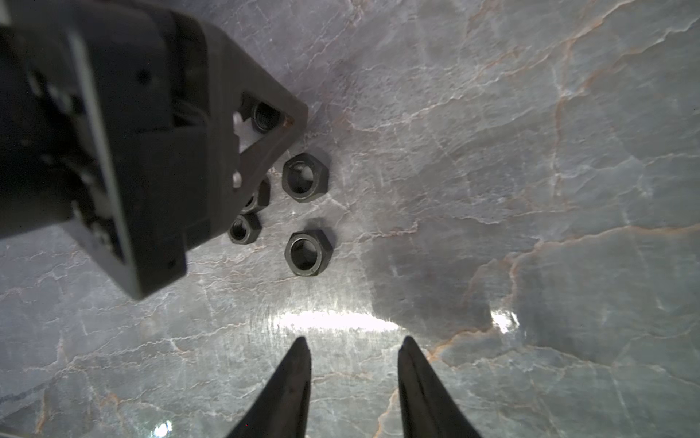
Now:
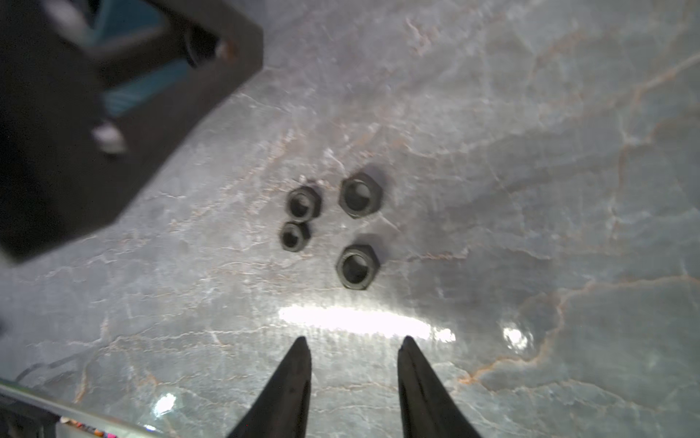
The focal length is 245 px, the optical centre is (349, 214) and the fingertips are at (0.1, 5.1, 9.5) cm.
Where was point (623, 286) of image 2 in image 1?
[571, 243]
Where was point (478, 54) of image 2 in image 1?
[412, 20]
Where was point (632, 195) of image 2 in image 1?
[571, 149]
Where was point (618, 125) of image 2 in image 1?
[553, 78]
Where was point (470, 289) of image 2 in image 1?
[423, 263]
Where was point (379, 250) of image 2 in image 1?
[331, 234]
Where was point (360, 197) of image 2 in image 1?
[305, 180]
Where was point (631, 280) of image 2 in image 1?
[578, 236]
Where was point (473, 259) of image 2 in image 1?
[423, 232]
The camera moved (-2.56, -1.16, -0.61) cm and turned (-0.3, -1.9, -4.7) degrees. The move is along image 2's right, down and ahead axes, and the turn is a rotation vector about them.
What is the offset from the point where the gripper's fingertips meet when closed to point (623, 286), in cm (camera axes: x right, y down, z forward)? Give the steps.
In image 1: (571, 243)
Lens distortion: small
With the camera's turn undone = (571, 243) rotated by (0.3, 1.9, 4.7) degrees = (583, 262)
Shift in x = 583 − 623 = -40 px
Pixels from centre = 583 − 349 = 234 px
Depth = (focal length × move right − pixels from centre × move ahead) ÷ shift = (245 × (-2.56) − 234 × (-0.61)) ÷ (-40) = (-627.2 − (-142.74)) ÷ (-40) = -484.46 ÷ (-40) = 12.1 cm
Right of the camera ≈ 13.6 cm
Down from the camera ≈ 3.3 cm
Offset = (right, down, depth) − fingertips = (13.6, 3.3, 12.1) − (0.1, 5.1, 9.5) = (13.5, -1.8, 2.6) cm
If I closed now, would that point be between the fingertips? no
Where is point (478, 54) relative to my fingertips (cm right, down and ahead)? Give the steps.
In image 1: (412, 20)
Lens distortion: small
With the camera's turn undone = (412, 20) rotated by (0.3, 1.9, 4.7) degrees = (437, 22)
Shift in x = 437 − 478 = -41 px
Pixels from centre = 437 − 349 = 88 px
Depth = (focal length × move right − pixels from centre × move ahead) ÷ shift = (245 × (-2.56) − 88 × (-0.61)) ÷ (-41) = (-627.2 − (-53.68)) ÷ (-41) = -573.52 ÷ (-41) = 14.0 cm
Right of the camera ≈ 7.4 cm
Down from the camera ≈ -8.5 cm
Offset = (right, down, depth) − fingertips = (7.4, -8.5, 14.0) − (0.1, 5.1, 9.5) = (7.3, -13.6, 4.5) cm
If I closed now, would that point be between the fingertips? no
